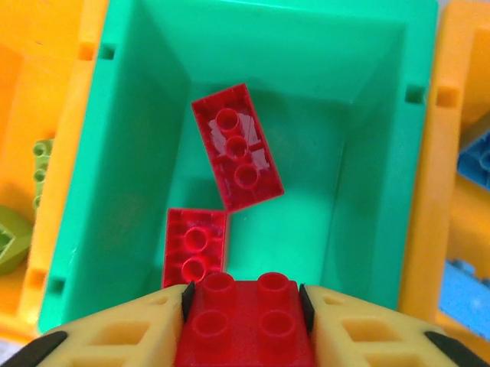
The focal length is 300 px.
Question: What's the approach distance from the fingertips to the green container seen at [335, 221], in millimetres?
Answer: 78 millimetres

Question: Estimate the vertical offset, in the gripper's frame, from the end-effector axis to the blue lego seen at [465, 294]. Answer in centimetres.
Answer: Down 4.0 centimetres

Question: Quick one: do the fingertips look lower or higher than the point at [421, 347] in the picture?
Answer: Higher

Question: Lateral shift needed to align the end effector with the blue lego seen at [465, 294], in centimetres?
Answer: Right 10.9 centimetres

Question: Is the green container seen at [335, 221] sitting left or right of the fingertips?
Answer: Right

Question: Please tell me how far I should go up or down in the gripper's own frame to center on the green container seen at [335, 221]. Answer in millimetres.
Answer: Down 21 millimetres

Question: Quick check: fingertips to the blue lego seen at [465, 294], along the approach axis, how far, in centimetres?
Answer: 4.1 centimetres

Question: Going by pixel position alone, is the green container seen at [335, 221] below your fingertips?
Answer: No

